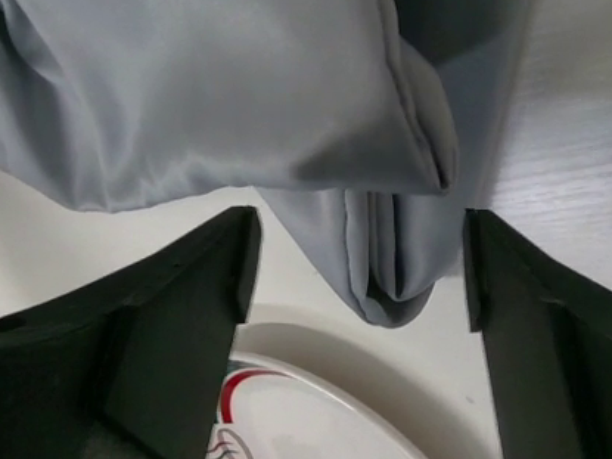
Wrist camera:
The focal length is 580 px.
Measured against the claw, the plate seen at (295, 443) lies left.
The plate sits 34.6cm from the camera.
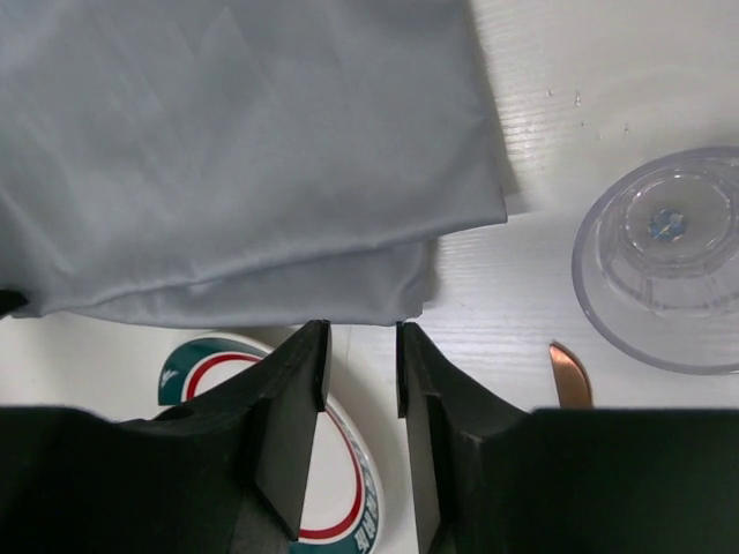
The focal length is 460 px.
Measured against the claw, the cloth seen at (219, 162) lies left.
The blade sits 21.9cm from the camera.
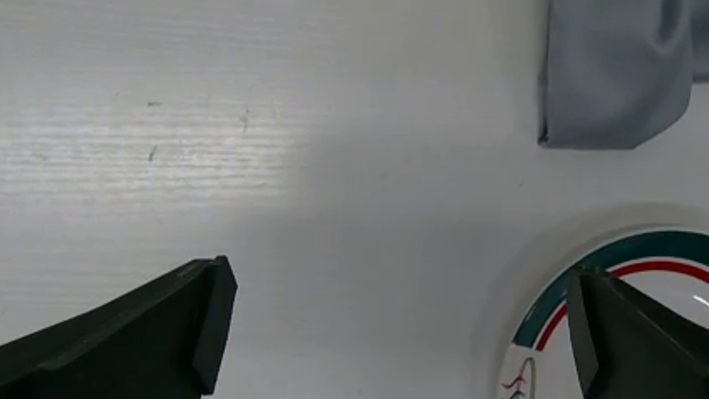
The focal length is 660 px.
Measured against the claw, the plate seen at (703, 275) lies right.
The plate sits 38.0cm from the camera.
